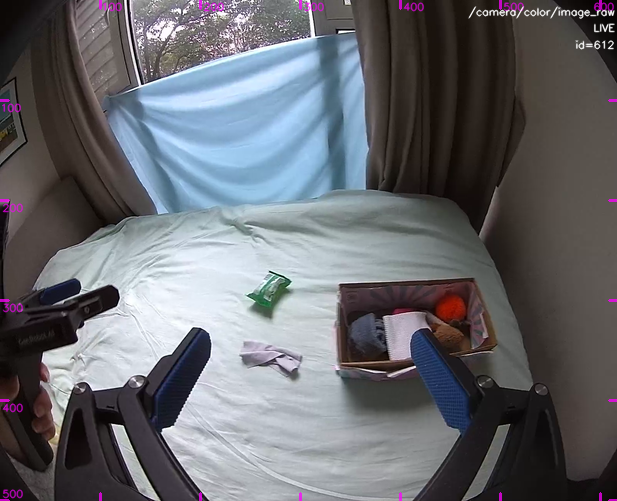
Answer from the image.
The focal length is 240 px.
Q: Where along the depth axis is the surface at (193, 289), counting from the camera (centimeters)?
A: Estimated at 61.7 centimetres.
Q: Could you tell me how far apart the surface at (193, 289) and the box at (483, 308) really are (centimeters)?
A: Close to 71.4 centimetres.
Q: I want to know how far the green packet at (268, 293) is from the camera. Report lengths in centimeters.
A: 53.3 centimetres, roughly.
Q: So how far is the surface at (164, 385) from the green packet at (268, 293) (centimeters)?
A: Looks like 47.0 centimetres.
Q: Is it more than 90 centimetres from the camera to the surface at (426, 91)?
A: no
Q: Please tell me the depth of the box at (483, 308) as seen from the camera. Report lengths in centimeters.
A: Depth: 36.2 centimetres.
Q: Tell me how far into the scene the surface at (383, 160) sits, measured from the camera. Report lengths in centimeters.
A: I'd estimate 69.1 centimetres.
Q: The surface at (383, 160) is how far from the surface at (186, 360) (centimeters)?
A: About 76.6 centimetres.
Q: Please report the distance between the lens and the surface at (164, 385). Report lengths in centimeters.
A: It's roughly 6.5 centimetres from the lens.
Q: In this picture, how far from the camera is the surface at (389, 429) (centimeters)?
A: Looks like 33.2 centimetres.
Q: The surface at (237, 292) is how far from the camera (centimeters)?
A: That's 59.0 centimetres.
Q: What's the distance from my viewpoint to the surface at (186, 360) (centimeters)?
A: The depth is 8.5 centimetres.
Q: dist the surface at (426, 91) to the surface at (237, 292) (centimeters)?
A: They're about 79.8 centimetres apart.
